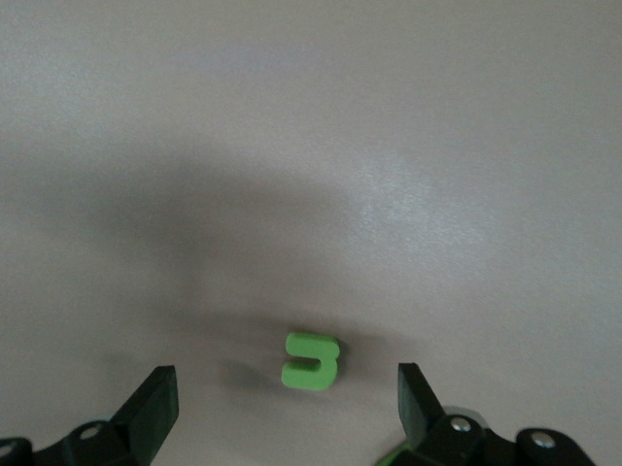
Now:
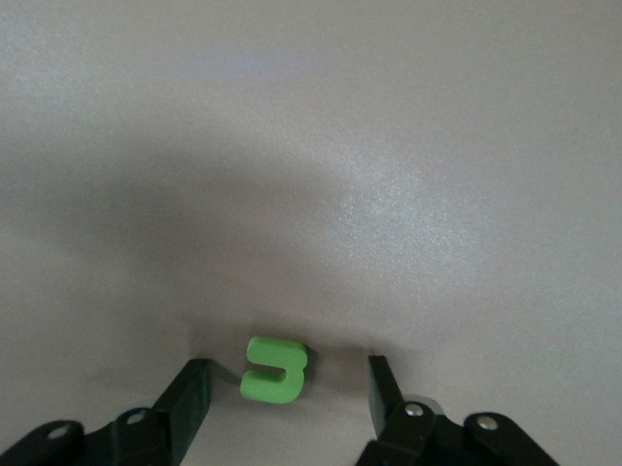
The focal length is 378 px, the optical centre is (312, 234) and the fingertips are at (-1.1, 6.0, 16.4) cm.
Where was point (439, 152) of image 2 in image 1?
[446, 162]
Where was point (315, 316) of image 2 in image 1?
[344, 311]
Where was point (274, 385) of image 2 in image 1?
[311, 374]
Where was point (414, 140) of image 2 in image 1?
[422, 153]
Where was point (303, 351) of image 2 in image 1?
[335, 344]
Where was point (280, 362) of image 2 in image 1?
[315, 353]
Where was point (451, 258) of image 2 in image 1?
[462, 255]
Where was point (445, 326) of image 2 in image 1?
[460, 316]
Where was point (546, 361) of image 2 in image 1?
[555, 344]
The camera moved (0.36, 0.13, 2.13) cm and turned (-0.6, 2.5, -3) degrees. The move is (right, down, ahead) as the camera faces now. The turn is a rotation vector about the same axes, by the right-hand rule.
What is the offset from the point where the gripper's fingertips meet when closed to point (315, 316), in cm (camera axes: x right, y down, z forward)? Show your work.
In image 1: (344, 311)
Lens distortion: small
Corrected for the turn = (344, 311) rotated by (0.6, -2.5, 3) degrees = (323, 308)
Disparity in x = 323 - 315 = 8 px, too small to triangulate
Estimated depth ≈ 15.1 cm
Right of the camera = (x - centre x) · depth / focal length = (315 - 312) · 15.1 / 378 = 0.1 cm
Down from the camera = (y - centre y) · depth / focal length = (316 - 234) · 15.1 / 378 = 3.3 cm
Offset = (right, down, depth) - fingertips = (0.1, 3.3, 15.1) - (-1.1, 6.0, 16.4) = (1.2, -2.7, -1.3) cm
Between the fingers? no
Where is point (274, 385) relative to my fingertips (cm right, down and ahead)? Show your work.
In image 1: (311, 374)
Lens distortion: small
Corrected for the turn = (311, 374) rotated by (0.6, -2.5, 3) degrees = (287, 369)
Disparity in y = 369 - 385 = -16 px
Pixels from centre = 369 - 234 = 135 px
Depth = (focal length · move down - pixels from centre · move ahead) / disparity = (378 · 0.13 - 135 · 2.13) / (-16) = (49.14 - 287.55) / (-16) = -238.41 / (-16) = 14.9 cm
Right of the camera = (x - centre x) · depth / focal length = (274 - 312) · 14.9 / 378 = -1.5 cm
Down from the camera = (y - centre y) · depth / focal length = (385 - 234) · 14.9 / 378 = 6.0 cm
Offset = (right, down, depth) - fingertips = (-1.5, 6.0, 14.9) - (-1.1, 6.0, 16.4) = (-0.4, 0.0, -1.5) cm
Between the fingers? yes
